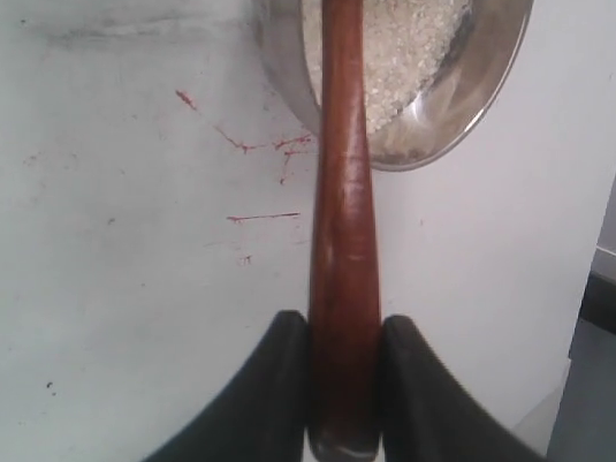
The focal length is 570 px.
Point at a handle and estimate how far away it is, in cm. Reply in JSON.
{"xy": [343, 293], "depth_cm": 11.1}
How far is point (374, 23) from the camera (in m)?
0.249
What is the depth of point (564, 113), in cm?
48.9
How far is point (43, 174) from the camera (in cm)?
21.6
